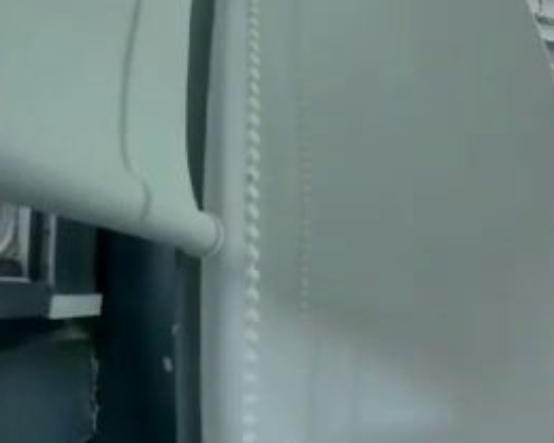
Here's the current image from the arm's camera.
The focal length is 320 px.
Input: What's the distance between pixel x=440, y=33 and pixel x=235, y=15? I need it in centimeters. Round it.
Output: 14 cm.
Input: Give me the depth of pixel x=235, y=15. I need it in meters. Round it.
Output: 0.23 m.
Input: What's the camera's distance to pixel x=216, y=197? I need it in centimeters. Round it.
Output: 20 cm.
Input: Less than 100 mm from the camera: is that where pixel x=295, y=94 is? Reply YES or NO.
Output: NO.
